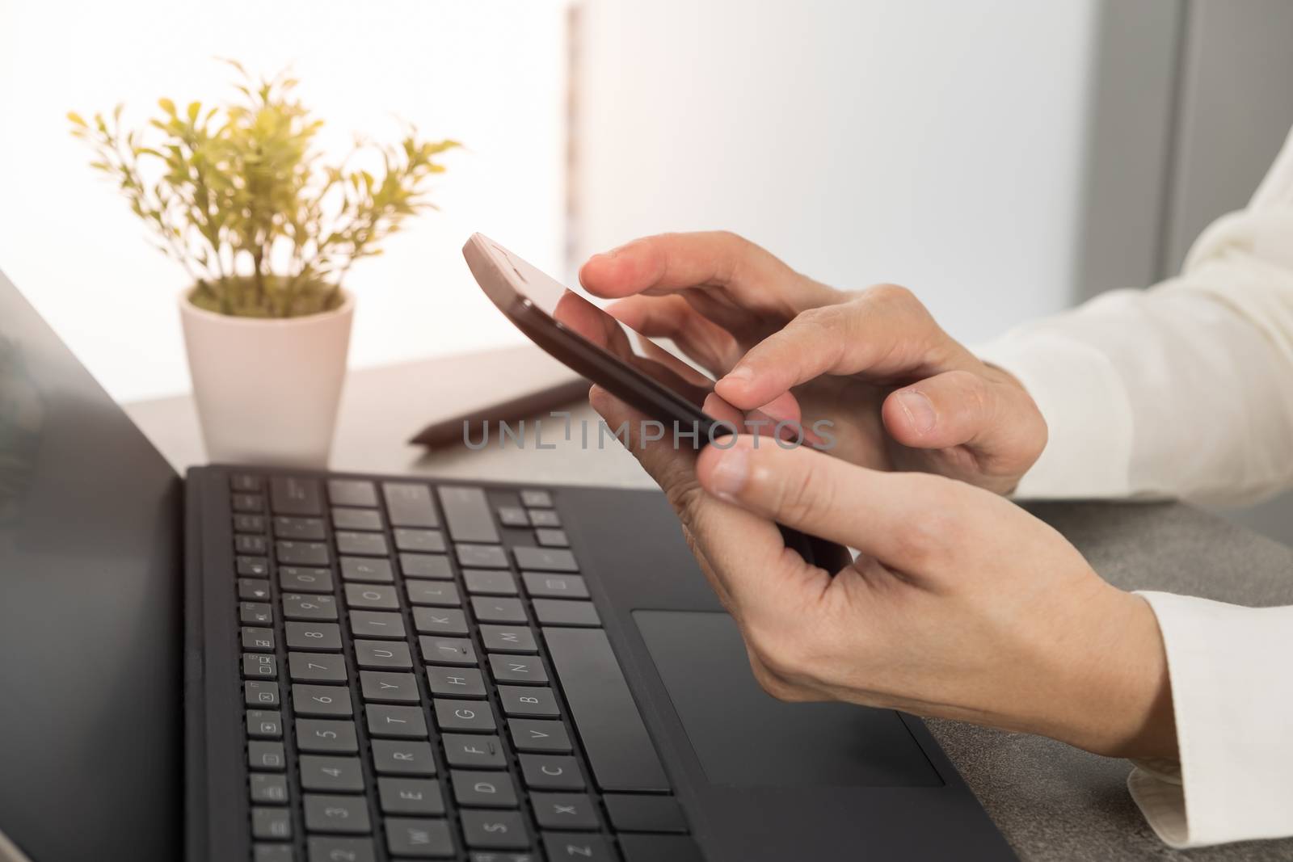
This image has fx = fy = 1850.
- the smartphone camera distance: 485 millimetres.
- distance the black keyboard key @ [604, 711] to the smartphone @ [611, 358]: 111 millimetres.
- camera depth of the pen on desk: 797 millimetres.
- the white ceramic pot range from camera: 692 millimetres.
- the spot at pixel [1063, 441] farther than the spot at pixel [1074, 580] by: 204 millimetres.
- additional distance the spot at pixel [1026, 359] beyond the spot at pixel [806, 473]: 250 millimetres.
